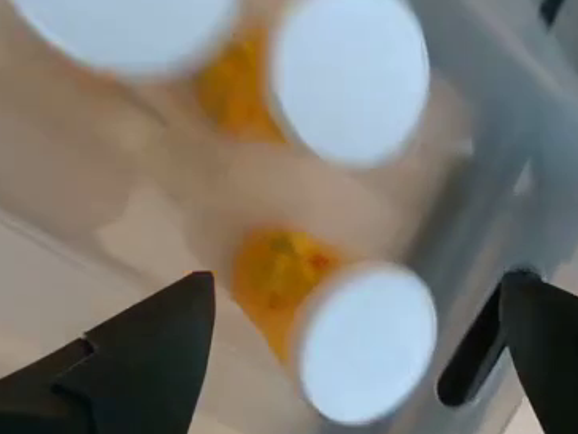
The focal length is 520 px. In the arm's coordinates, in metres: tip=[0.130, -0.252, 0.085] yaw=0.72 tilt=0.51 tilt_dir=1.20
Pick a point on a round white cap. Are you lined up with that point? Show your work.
Round white cap: at (367, 321)
Where the gripper would land: (232, 221)
Offset right in the picture: about 0.015 m
Offset up in the picture: about -0.017 m
Picture right, in the arm's axes = (cos(yaw), sin(yaw)) = (cos(0.72), sin(0.72)) = (0.752, 0.659)
Picture up, in the arm's axes = (-sin(yaw), cos(yaw)) = (-0.659, 0.752)
Move = offset right * picture right + offset up * picture up = 0.015 * (0.752, 0.659) + (-0.017) * (-0.659, 0.752) = (0.022, -0.003) m
Target = tip + move = (0.130, -0.252) + (0.022, -0.003) = (0.152, -0.255) m
Length of the move = sqrt(0.022^2 + (-0.003)^2) = 0.022 m
Lined up (within 0.02 m)? 0.022 >= 0.02, so no
